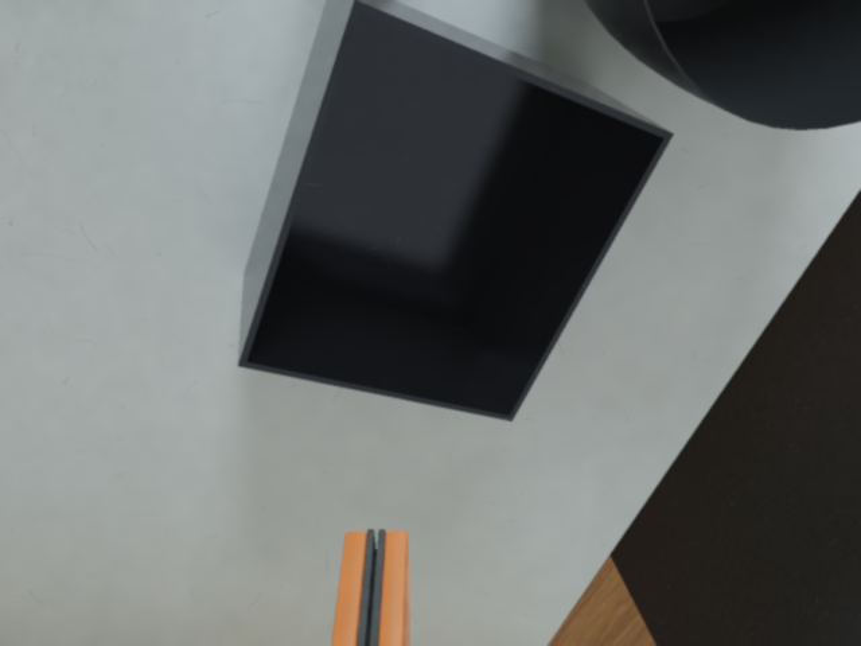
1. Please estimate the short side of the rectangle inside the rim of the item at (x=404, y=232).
Roughly 6.2 inches.
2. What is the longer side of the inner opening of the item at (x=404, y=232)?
Roughly 7.0 inches.
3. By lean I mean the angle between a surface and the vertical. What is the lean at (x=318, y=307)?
Roughly 0 deg.
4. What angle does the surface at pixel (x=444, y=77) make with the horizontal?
Roughly 0 deg.
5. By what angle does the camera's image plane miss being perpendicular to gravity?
Roughly 34 deg.
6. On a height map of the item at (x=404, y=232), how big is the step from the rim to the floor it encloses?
Roughly 3.9 inches.
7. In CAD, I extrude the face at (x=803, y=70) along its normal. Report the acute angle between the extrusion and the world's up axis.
Roughly 84 deg.
